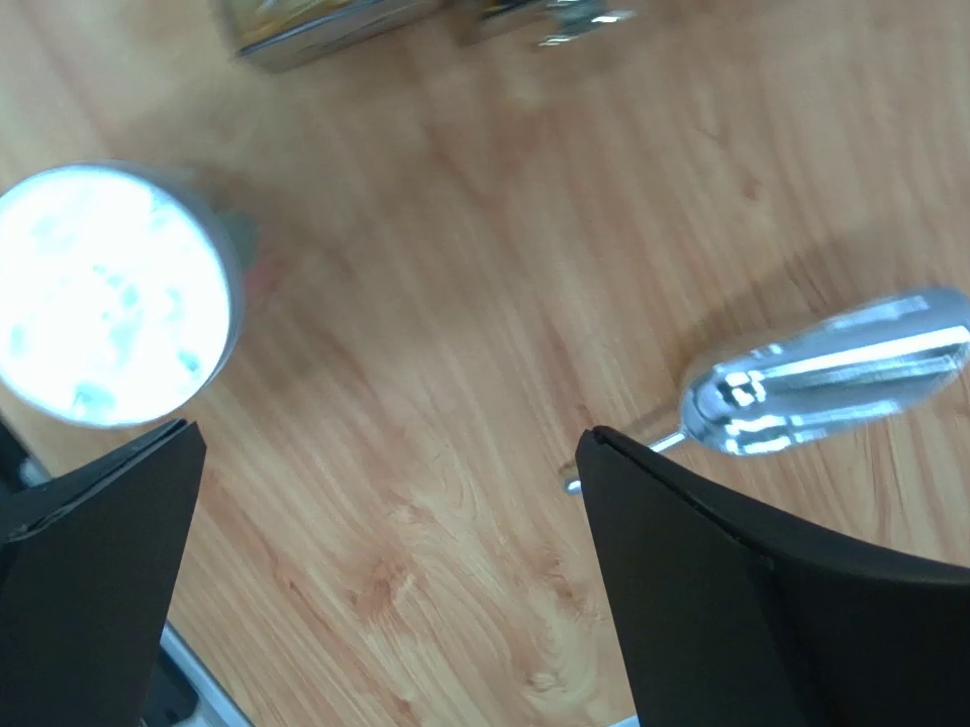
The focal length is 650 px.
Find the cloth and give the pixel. No cloth in view
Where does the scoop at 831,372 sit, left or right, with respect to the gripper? right
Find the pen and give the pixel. Not found
